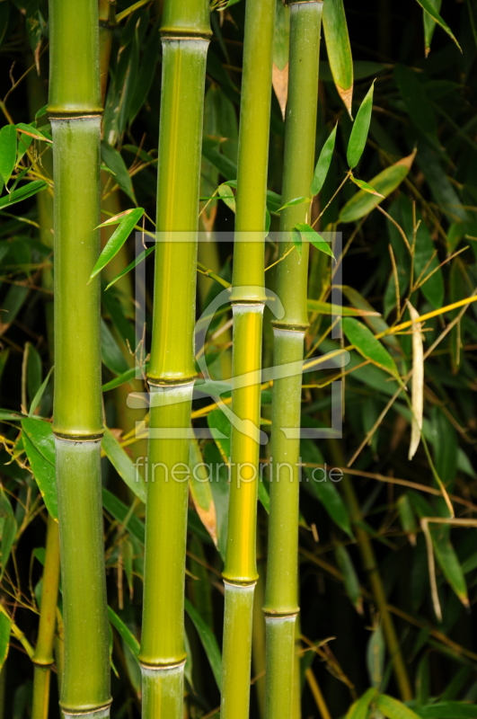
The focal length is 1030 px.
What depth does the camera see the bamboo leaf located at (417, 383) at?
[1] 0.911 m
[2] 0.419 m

[1]

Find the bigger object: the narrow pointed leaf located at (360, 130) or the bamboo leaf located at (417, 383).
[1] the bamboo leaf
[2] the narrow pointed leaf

[1]

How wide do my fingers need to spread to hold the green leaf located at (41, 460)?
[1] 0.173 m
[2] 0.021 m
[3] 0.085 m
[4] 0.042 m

[2]

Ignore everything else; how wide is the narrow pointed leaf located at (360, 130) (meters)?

0.012 m.

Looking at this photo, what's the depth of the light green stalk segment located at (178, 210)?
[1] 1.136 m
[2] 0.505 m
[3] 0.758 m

[3]

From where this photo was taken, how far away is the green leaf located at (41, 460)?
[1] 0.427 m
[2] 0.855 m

[2]

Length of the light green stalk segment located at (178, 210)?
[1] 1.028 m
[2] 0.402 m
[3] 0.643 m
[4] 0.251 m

[4]

